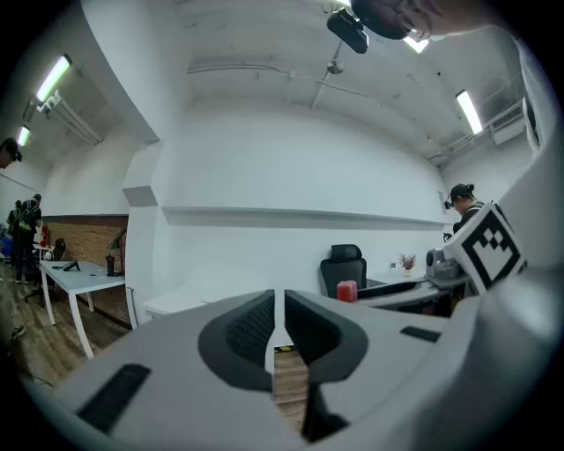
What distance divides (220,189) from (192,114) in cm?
119.1

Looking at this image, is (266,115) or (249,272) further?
(266,115)

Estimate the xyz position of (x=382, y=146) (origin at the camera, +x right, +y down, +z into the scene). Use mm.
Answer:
(1636, -1293, 1683)

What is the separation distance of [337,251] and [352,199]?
59.4 centimetres

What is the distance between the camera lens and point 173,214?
3.679ft

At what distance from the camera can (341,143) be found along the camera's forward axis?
148.7 cm

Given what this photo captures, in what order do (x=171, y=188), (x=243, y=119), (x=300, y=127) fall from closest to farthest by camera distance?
1. (x=171, y=188)
2. (x=243, y=119)
3. (x=300, y=127)

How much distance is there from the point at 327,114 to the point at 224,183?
1.80 m

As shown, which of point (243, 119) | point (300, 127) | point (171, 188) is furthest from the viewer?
point (300, 127)

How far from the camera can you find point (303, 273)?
4.150ft

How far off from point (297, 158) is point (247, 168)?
1.755 feet

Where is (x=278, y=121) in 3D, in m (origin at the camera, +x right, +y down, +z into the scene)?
(-0.037, -1.246, 1.362)

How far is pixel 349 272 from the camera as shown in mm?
1196

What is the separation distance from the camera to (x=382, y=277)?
131.4cm

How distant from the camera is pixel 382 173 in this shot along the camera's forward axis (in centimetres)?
153.6

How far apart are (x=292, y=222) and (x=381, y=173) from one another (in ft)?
4.85

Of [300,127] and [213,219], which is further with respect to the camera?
[300,127]

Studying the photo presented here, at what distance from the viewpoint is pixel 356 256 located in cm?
125.2

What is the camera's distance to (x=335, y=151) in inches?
56.41

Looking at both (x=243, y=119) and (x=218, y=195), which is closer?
(x=218, y=195)

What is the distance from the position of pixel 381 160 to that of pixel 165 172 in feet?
8.85

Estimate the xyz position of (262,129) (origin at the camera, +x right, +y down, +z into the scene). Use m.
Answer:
(-0.222, -1.073, 1.295)

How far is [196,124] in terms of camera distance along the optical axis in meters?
1.16
